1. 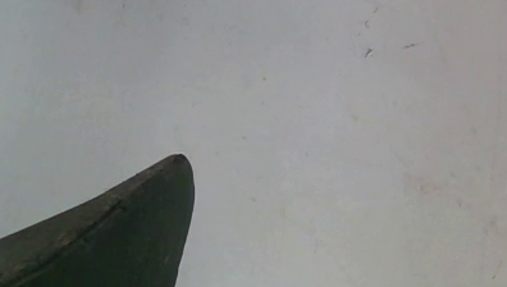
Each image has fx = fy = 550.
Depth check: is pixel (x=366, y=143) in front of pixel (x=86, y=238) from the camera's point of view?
no
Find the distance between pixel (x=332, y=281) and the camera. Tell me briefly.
The z-distance from the camera to pixel (x=332, y=281) is 34.1 cm.
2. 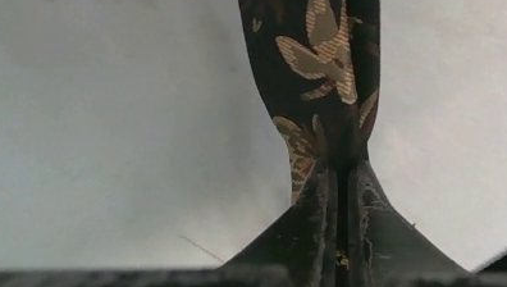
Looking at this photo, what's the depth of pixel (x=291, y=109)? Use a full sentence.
The distance between the camera and pixel (x=291, y=109) comes out to 14.7 cm.
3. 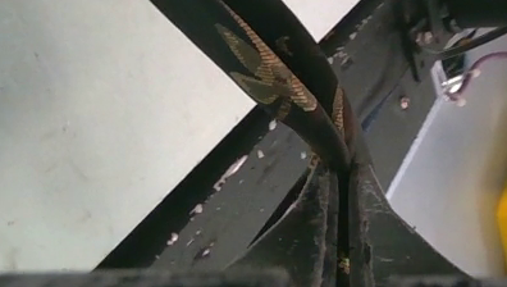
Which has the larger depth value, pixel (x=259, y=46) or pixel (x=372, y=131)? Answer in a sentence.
Comparing pixel (x=372, y=131) and pixel (x=259, y=46), the more distant object is pixel (x=372, y=131).
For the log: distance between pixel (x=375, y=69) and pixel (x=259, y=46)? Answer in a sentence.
Measured in 3D, the distance from pixel (x=375, y=69) to pixel (x=259, y=46) is 26.0 cm.
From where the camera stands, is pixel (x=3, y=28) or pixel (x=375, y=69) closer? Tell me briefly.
Depth-wise, of pixel (x=3, y=28) and pixel (x=375, y=69), the nearer is pixel (x=3, y=28).
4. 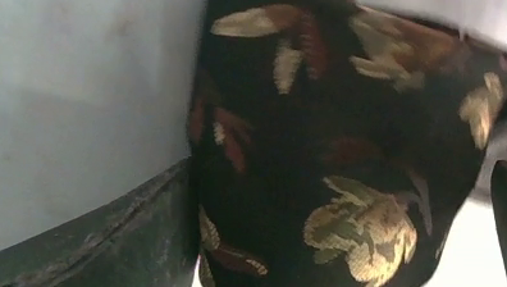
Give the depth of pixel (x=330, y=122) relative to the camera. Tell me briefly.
The range from the camera to pixel (x=330, y=122) is 12.8 cm.
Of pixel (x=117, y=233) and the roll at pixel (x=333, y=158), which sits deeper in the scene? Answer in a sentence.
Of pixel (x=117, y=233) and the roll at pixel (x=333, y=158), the camera is farther from the roll at pixel (x=333, y=158).
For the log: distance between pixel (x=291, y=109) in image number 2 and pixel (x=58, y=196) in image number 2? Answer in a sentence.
Measured in 3D, the distance from pixel (x=291, y=109) in image number 2 to pixel (x=58, y=196) in image number 2 is 9.1 cm.
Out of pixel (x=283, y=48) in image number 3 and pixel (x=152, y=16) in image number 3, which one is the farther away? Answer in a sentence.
Looking at pixel (x=283, y=48) in image number 3 and pixel (x=152, y=16) in image number 3, the one further back is pixel (x=152, y=16) in image number 3.
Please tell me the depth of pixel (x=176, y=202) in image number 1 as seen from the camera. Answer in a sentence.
From the lens, pixel (x=176, y=202) in image number 1 is about 14.2 cm away.
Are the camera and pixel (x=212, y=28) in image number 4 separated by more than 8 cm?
yes
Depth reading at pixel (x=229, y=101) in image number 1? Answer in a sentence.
The camera sees pixel (x=229, y=101) in image number 1 at a depth of 33.3 cm.
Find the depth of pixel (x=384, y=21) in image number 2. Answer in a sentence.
The distance between the lens and pixel (x=384, y=21) in image number 2 is 17.3 cm.
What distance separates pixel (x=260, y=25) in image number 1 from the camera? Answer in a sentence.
From the look of it, pixel (x=260, y=25) in image number 1 is 33.9 cm from the camera.
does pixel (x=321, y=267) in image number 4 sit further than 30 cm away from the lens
no
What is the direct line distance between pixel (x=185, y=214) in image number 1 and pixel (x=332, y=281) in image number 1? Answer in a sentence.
From pixel (x=185, y=214) in image number 1 to pixel (x=332, y=281) in image number 1 it is 20.9 cm.
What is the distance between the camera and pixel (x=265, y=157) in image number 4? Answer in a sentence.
The z-distance from the camera to pixel (x=265, y=157) in image number 4 is 13.0 cm.
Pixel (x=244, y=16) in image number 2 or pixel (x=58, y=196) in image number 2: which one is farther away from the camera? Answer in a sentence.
Of pixel (x=244, y=16) in image number 2 and pixel (x=58, y=196) in image number 2, the more distant from the viewpoint is pixel (x=58, y=196) in image number 2.
